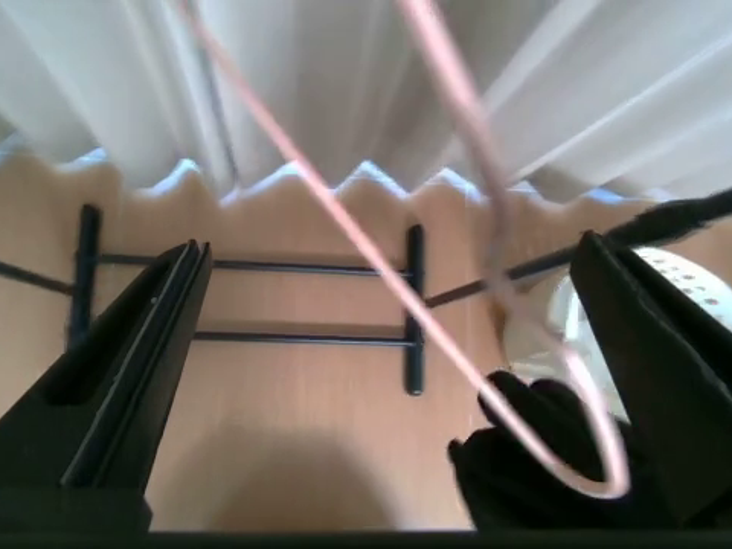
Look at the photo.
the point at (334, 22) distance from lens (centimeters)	63.4
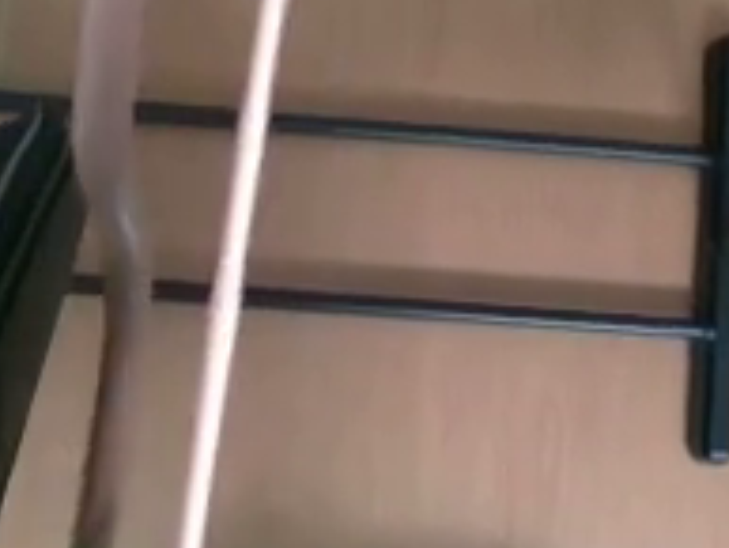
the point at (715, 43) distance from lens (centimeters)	118.2
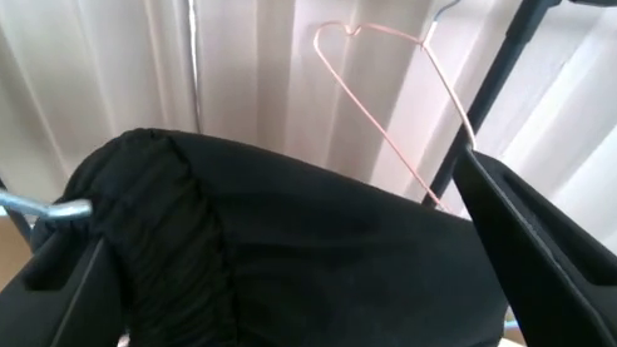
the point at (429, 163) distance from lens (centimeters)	91.2
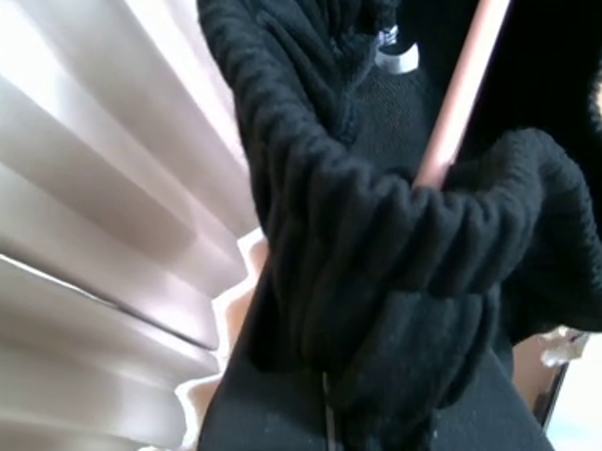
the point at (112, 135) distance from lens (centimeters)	86.1
